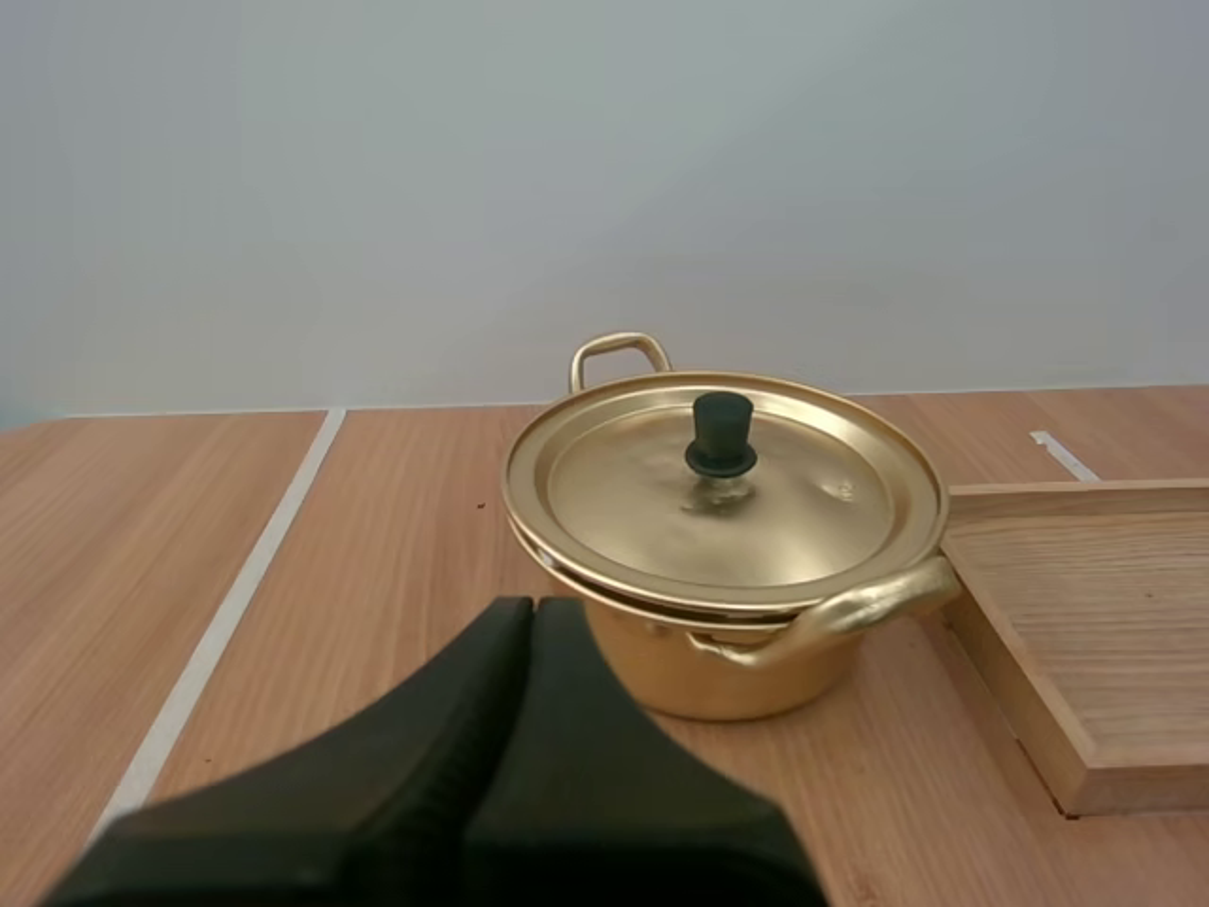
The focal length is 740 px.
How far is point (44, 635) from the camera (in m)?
0.314
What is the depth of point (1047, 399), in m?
0.496
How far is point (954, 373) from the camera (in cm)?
50.2
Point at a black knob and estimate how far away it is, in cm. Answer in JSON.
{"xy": [720, 452], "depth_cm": 27.8}
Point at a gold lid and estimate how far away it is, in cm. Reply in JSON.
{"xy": [841, 505], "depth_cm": 27.0}
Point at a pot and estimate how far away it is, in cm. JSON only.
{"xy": [737, 520], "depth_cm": 25.8}
